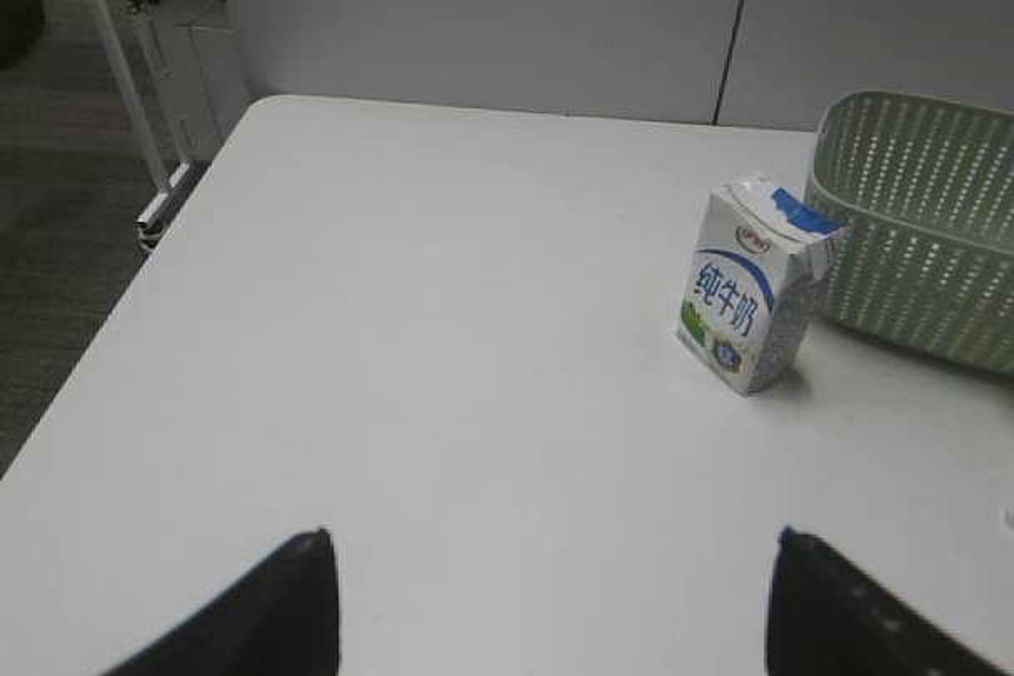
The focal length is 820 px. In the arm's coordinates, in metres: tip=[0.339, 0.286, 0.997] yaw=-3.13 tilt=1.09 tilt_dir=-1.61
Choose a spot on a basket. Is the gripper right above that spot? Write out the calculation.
Basket: at (951, 262)
Spot straight below the gripper: below the image
Error right in the image ≈ 0.233 m
Error up in the image ≈ 0.288 m
Image right, in the arm's axes = (cos(yaw), sin(yaw)) = (cos(-3.13), sin(-3.13)) = (-1.000, -0.012)
Image up, in the arm's axes = (-sin(yaw), cos(yaw)) = (0.012, -1.000)
Move = error right · image right + error up · image up = 0.233 · (-1.000, -0.012) + 0.288 · (0.012, -1.000) = (-0.230, -0.291) m
New position = tip + move = (0.339, 0.286) + (-0.230, -0.291) = (0.109, -0.005) m
Distance to move = √((-0.230)² + (-0.291)²) = 0.371 m
Lined up (within 0.02 m)? 0.371 ≥ 0.02, so no
